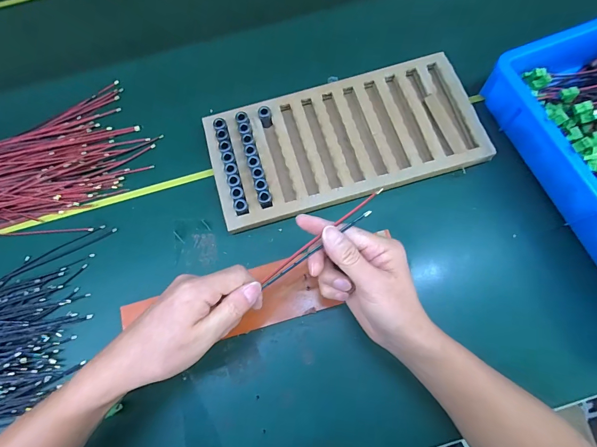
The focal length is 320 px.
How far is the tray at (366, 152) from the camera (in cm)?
44.3
